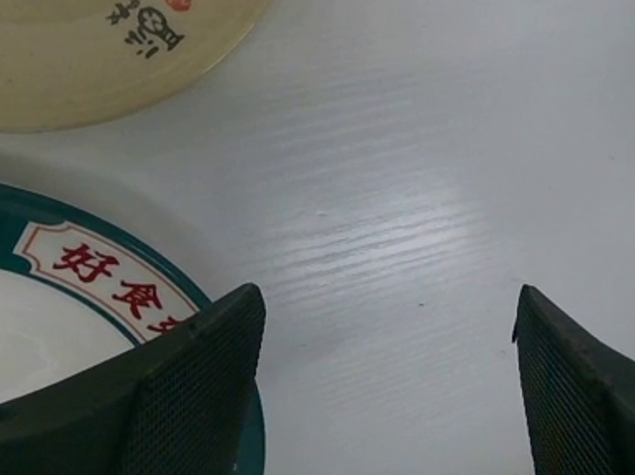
Q: Should a centred tool travel away from or towards the right side of the frame to grab the lettered plate @ (10, 291)?
A: away from
Q: Which half of the photo could be discarded by mistake without losing the part of the lettered plate @ (10, 291), right or left?
A: right
